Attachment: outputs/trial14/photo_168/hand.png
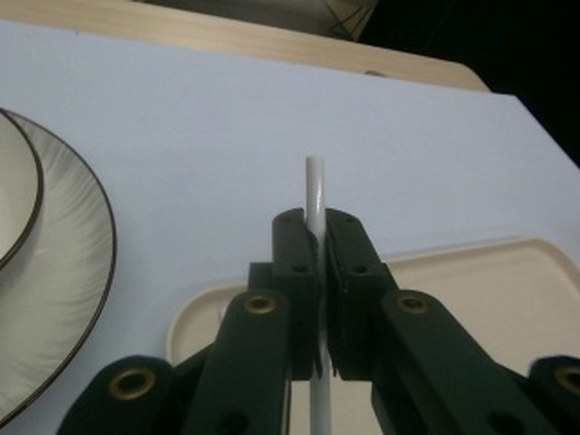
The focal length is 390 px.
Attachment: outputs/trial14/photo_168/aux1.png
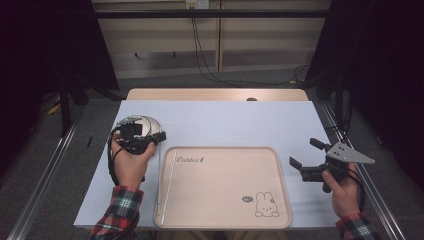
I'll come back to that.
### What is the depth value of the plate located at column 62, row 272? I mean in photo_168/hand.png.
~18.6 centimetres

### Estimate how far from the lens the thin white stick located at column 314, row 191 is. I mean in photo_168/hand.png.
~11.3 centimetres

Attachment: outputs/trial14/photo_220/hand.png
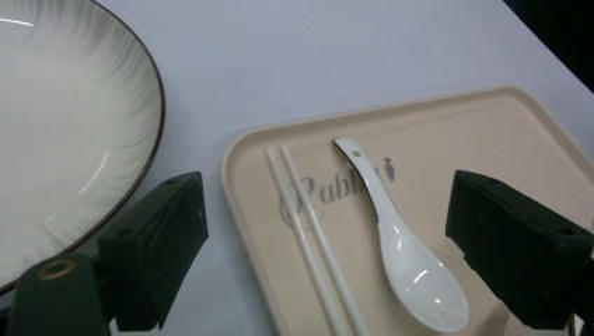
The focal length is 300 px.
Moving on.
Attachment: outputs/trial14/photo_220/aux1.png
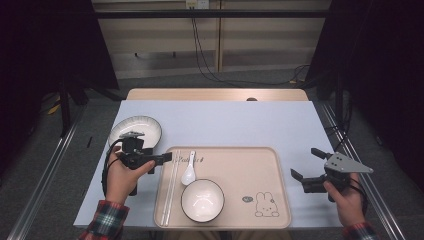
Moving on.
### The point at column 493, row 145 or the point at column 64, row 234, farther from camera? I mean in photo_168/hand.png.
The point at column 493, row 145

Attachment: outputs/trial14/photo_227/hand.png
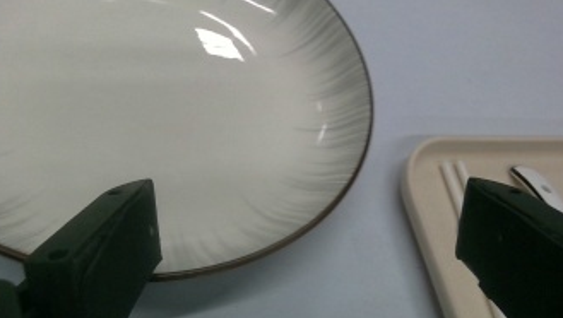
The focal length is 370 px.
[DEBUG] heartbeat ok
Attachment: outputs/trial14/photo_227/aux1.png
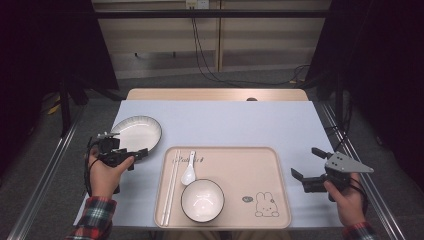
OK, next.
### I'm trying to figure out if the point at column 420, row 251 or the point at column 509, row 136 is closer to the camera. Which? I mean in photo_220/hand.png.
The point at column 420, row 251

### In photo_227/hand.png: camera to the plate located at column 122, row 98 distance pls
~15.3 centimetres

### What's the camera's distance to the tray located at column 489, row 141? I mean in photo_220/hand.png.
~29.2 centimetres

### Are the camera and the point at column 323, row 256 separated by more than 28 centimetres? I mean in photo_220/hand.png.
No

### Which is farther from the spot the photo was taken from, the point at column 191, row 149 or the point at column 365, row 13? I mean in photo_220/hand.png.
The point at column 365, row 13

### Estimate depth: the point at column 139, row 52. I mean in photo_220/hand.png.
~16.3 centimetres

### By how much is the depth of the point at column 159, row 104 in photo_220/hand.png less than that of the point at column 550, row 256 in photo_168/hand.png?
22.8 centimetres

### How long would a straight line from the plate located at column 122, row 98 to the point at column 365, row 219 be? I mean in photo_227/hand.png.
~11.9 centimetres

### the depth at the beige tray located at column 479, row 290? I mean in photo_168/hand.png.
~31.3 centimetres

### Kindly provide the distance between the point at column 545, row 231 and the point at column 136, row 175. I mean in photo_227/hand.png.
~12.7 centimetres

